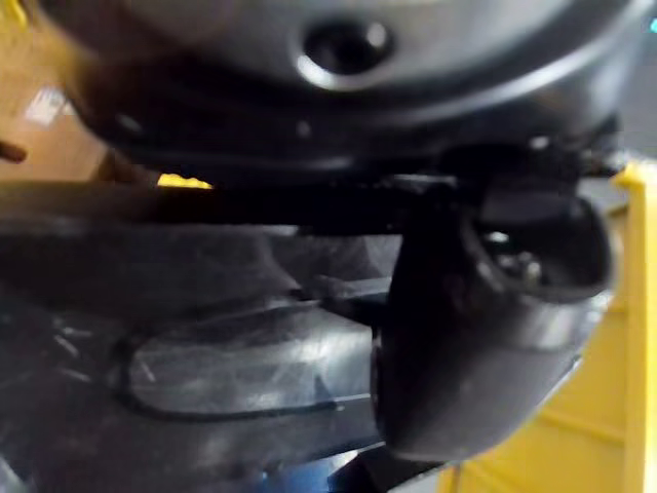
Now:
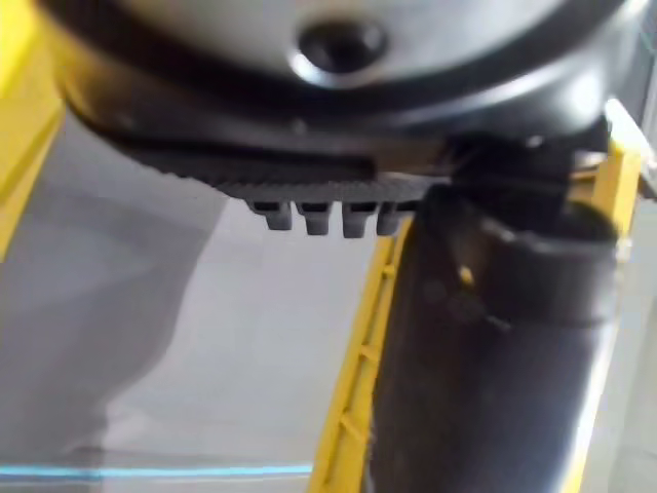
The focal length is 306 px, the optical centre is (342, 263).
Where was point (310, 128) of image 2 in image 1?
on the gripper
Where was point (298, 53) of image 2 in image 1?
moved
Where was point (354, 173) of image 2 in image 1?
on the gripper
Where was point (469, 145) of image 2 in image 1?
on the gripper
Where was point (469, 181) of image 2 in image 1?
on the gripper
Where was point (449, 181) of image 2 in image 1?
on the gripper
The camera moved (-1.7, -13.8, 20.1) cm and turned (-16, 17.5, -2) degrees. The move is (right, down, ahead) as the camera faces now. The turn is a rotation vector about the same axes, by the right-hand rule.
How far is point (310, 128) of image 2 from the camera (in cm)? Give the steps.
In image 1: it moves with the camera, so can't triangulate
Depth by eye ≈ 5.0 cm
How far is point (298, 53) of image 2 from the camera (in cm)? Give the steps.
In image 1: it moved, so can't triangulate
Depth by eye ≈ 4.5 cm
